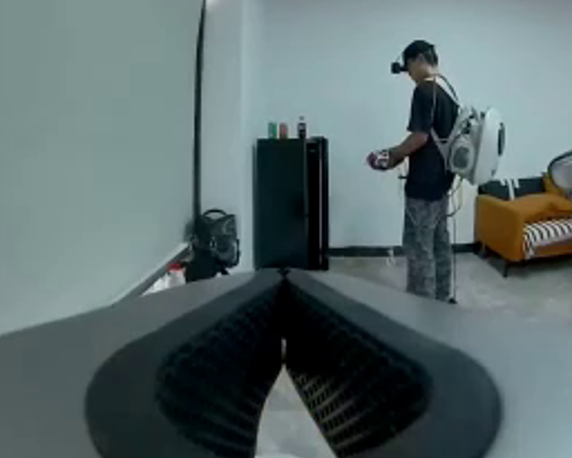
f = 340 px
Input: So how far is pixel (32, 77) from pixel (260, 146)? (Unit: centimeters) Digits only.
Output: 168.2
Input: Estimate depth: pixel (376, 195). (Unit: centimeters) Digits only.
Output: 285.4
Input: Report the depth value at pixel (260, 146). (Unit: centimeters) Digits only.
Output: 222.5
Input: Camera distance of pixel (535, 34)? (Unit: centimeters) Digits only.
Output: 236.1
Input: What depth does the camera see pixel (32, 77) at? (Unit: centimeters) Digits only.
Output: 61.6
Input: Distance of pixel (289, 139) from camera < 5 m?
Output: yep
